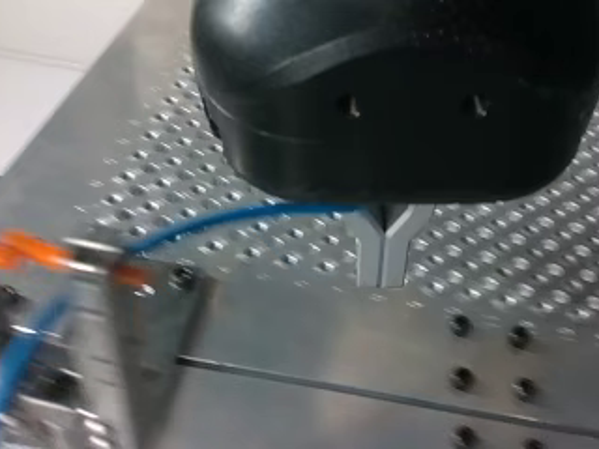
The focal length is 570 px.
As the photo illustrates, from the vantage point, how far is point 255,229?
1.039ft

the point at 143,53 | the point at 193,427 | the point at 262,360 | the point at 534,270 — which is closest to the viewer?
the point at 193,427

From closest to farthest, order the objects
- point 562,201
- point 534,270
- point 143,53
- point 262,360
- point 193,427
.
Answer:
point 193,427
point 262,360
point 534,270
point 562,201
point 143,53

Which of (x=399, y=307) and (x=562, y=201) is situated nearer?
(x=399, y=307)

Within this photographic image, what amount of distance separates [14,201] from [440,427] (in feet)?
0.799

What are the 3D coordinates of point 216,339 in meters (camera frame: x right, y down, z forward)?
(-0.038, 0.053, 0.265)

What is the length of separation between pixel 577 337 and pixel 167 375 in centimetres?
20.5

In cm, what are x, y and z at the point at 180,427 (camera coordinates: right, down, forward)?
(-4.8, 8.3, 23.4)

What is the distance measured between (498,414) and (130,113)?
282 millimetres

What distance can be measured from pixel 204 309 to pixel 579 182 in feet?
0.888

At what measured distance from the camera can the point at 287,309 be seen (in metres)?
0.281

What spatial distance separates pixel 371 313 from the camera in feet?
0.933

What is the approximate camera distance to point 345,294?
0.291m

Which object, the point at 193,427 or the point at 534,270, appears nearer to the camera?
the point at 193,427

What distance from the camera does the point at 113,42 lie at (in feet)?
1.420

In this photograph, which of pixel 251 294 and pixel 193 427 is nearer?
pixel 193 427

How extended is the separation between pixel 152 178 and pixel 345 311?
0.453 ft

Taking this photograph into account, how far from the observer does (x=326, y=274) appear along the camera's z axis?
30.0 centimetres

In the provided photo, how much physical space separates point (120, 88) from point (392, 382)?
26.7 centimetres

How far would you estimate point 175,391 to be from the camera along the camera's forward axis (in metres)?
0.244

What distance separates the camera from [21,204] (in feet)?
1.017

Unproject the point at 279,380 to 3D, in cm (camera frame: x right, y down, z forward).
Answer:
(-0.9, 7.0, 25.3)

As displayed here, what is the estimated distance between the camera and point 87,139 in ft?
1.159
